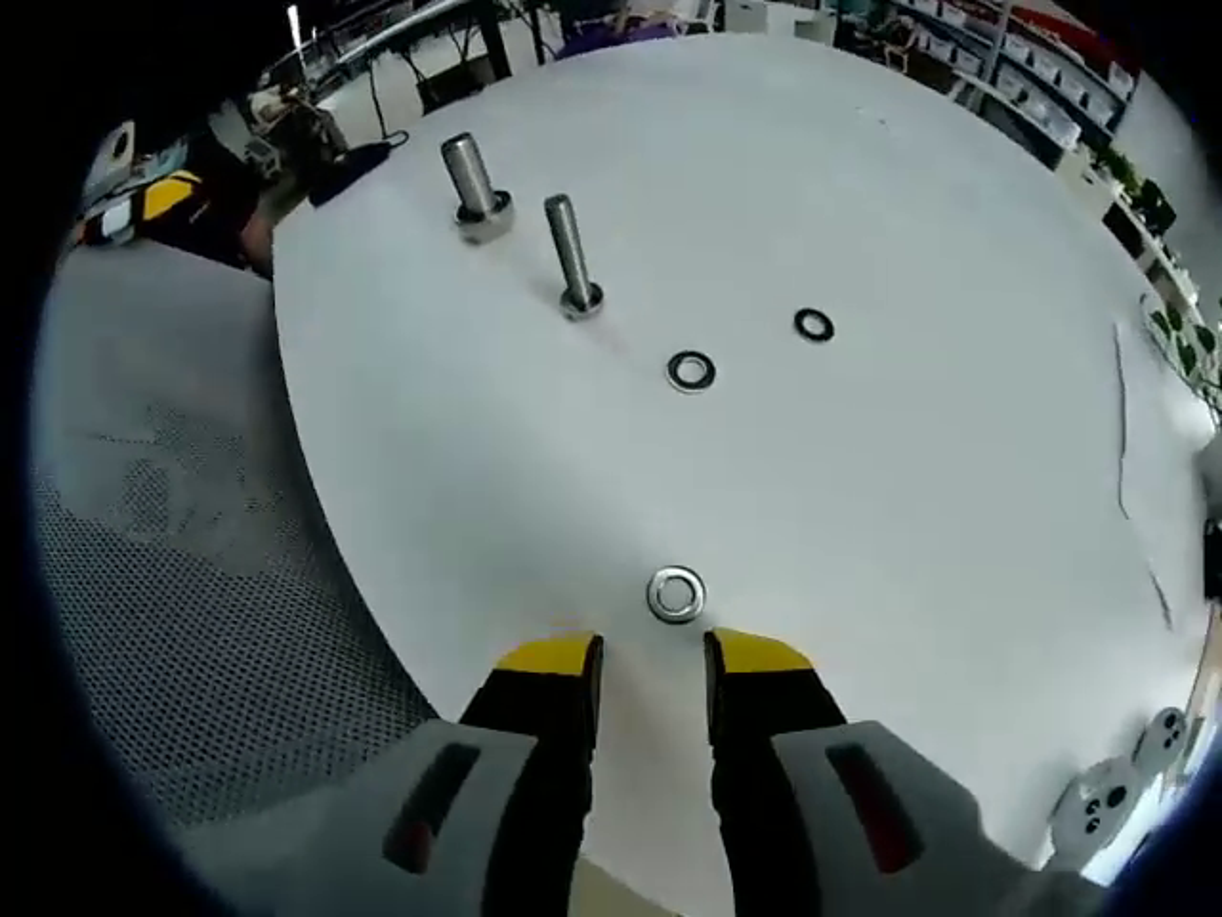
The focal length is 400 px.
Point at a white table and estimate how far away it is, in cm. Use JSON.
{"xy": [917, 497], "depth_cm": 13.4}
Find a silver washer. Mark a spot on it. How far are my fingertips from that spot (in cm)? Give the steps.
Where the fingertips would meet: at (669, 621), depth ~ 12.8 cm
Silver washer: at (674, 595), depth ~ 12.9 cm
Ahead = object depth - fingertip depth = 12.9 - 12.8 = 0.1 cm
Right of the fingertips ~ 0.2 cm
Down from the fingertips ~ -0.9 cm
Total distance = sqrt(ahead**2 + right**2 + down**2) = sqrt(0.1**2 + 0.2**2 + (-0.9)**2) = 0.9 cm
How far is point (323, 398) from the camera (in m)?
0.17
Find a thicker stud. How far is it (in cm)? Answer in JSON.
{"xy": [466, 186], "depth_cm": 16.9}
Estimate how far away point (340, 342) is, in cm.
18.5
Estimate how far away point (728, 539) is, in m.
0.14
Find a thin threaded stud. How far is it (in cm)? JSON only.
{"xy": [568, 258], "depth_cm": 14.1}
